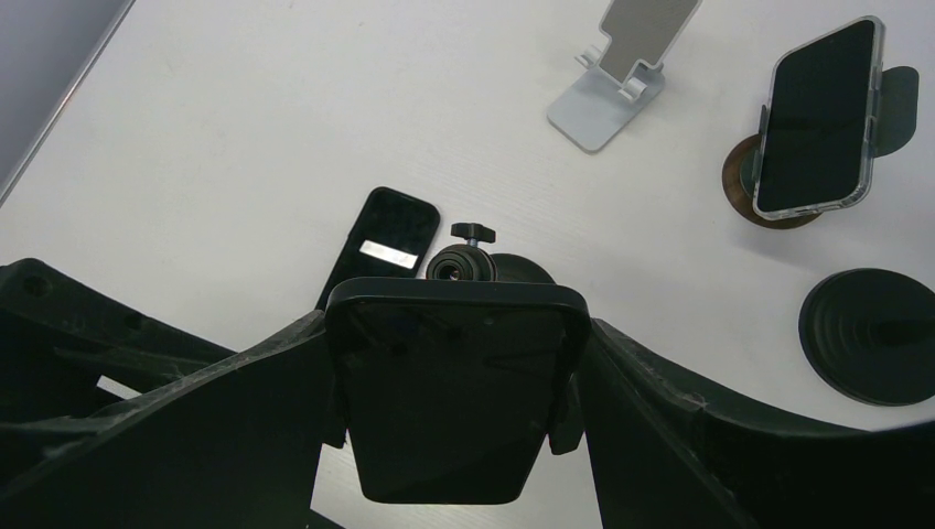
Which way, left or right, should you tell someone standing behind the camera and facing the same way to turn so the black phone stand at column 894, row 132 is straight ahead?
right

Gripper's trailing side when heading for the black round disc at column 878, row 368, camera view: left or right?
left

